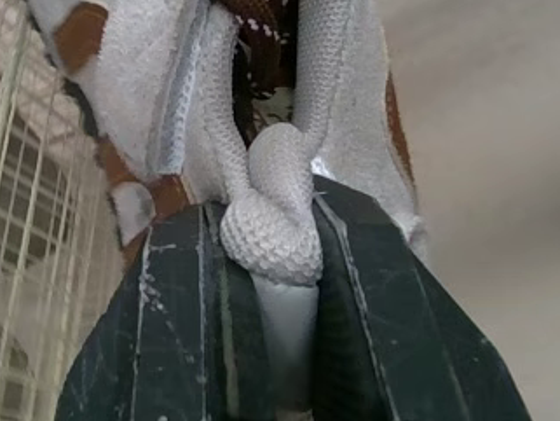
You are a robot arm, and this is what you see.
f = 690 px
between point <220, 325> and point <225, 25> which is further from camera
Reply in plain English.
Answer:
I think point <225, 25>.
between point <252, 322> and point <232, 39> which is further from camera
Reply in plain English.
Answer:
I think point <232, 39>.
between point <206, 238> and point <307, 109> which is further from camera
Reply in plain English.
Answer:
I think point <307, 109>.
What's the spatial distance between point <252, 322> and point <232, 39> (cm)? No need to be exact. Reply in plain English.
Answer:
Around 5cm, point to point.
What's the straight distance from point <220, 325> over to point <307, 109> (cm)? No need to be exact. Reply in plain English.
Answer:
The distance is about 4cm.
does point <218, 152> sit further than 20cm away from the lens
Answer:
no
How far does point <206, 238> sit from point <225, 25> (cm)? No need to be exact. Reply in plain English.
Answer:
Close to 4cm.
